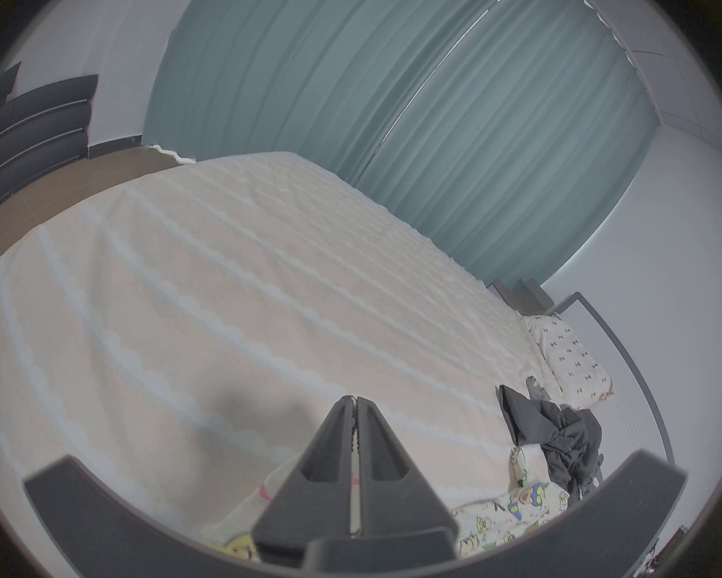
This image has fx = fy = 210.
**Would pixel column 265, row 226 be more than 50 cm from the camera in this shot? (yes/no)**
No

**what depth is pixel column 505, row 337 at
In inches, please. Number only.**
27

